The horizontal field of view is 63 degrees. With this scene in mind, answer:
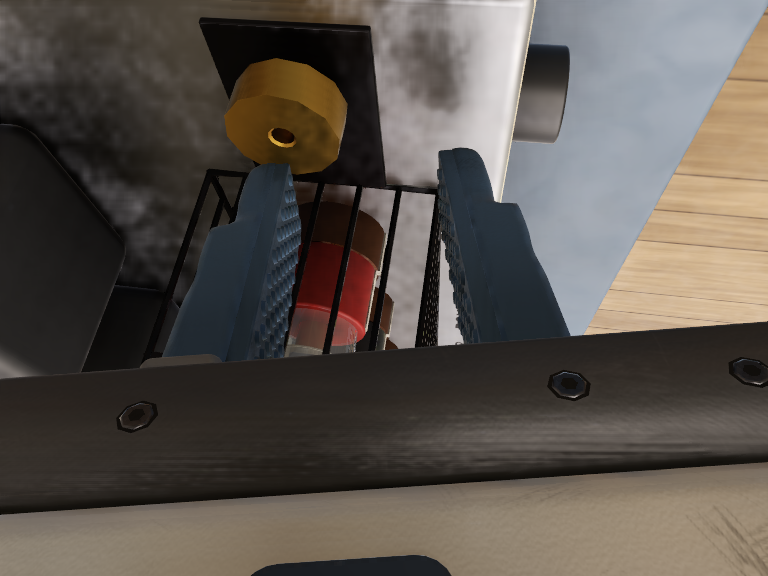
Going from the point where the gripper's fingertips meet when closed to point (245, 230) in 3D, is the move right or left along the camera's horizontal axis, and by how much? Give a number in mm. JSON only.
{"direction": "left", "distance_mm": 24}

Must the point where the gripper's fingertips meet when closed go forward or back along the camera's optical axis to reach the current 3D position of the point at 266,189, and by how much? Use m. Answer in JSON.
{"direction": "back", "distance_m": 0.018}

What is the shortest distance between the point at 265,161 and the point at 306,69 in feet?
0.09

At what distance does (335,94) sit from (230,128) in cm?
2.6

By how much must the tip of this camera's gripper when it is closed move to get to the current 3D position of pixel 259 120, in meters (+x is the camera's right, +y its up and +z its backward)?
(-0.024, 0.013, 0.018)

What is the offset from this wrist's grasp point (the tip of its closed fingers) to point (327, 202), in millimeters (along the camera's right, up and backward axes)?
(-14, 3, -41)

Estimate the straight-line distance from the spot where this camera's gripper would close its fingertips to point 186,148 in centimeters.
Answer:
6.4

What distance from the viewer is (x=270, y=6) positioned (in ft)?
0.45

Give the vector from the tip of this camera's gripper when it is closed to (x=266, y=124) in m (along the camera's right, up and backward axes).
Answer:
(-0.023, 0.013, 0.017)

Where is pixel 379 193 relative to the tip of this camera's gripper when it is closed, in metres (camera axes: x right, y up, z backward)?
(0.003, 0.004, -0.033)

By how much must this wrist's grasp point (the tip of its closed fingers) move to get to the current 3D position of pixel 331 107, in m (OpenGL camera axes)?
(-0.008, 0.016, 0.019)

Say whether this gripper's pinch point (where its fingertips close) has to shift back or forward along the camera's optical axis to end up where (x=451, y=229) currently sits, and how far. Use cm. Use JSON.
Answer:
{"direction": "back", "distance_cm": 3.4}

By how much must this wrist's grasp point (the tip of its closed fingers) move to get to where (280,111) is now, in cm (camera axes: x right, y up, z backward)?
(-1.9, 1.4, 2.2)

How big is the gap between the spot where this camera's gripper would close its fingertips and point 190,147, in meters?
0.06

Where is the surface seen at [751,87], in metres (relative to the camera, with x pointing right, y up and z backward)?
(0.674, 0.368, -1.143)

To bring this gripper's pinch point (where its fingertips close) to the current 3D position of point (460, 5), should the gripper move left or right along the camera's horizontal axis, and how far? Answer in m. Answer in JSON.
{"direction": "right", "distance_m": 0.020}

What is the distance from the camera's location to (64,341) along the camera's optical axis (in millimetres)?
211

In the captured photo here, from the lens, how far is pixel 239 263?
0.393 ft

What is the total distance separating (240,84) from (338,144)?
0.085 feet

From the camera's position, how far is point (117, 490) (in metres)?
0.07
